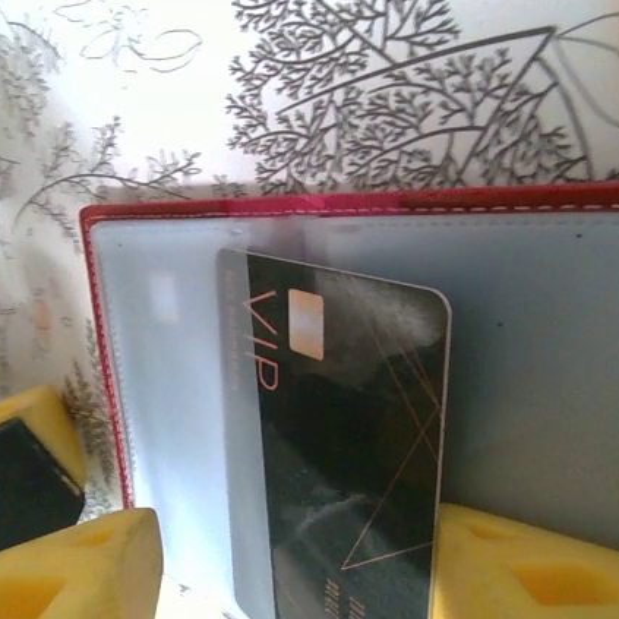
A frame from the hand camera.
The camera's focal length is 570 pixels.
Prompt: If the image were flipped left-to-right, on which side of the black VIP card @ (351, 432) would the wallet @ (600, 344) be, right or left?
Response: left

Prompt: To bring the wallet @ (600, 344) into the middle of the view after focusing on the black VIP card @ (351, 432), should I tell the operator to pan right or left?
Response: right

